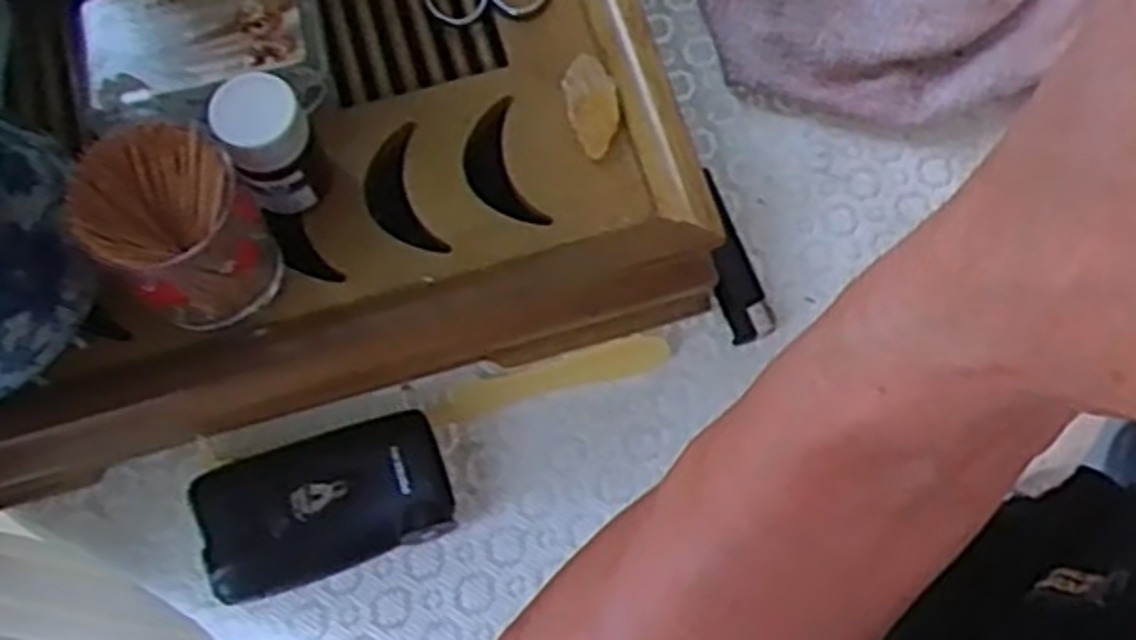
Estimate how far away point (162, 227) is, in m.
0.321
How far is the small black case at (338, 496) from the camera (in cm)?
39.4
